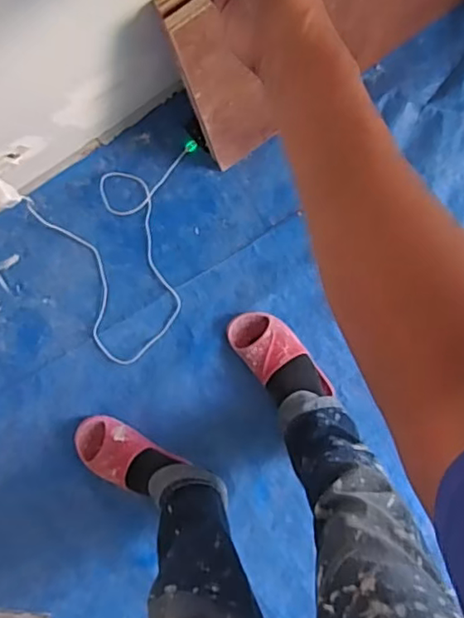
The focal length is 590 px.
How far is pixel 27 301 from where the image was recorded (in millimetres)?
1156

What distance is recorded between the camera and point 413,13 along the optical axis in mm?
1015

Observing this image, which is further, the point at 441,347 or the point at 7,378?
the point at 7,378

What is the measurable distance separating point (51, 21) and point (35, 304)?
0.702 m

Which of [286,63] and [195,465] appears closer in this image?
[286,63]

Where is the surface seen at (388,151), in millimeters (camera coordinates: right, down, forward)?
(92, -94, 343)

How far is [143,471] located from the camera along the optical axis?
3.794ft

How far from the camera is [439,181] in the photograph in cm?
115.2

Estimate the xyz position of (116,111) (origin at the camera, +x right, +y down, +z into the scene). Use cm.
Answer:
(-19.7, -33.8, 97.8)

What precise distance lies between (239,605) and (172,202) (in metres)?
0.706

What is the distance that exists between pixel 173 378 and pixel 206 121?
1.754ft

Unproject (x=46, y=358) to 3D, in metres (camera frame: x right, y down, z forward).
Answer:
(-0.368, 0.096, 1.171)

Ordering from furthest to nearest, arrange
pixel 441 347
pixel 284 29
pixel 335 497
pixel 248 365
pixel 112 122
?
1. pixel 248 365
2. pixel 112 122
3. pixel 335 497
4. pixel 284 29
5. pixel 441 347

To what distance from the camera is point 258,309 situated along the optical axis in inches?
46.36

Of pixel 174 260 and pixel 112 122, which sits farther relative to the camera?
pixel 174 260

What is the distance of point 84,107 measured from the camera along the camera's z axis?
83.1cm

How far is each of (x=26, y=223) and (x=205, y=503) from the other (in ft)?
2.051

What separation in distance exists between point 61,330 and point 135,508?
39.2 cm

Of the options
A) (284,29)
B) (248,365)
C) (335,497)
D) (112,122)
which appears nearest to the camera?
(284,29)

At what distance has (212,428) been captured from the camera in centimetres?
122.0

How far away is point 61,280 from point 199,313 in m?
0.278

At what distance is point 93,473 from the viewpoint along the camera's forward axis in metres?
1.193

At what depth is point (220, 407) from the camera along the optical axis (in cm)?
121.1
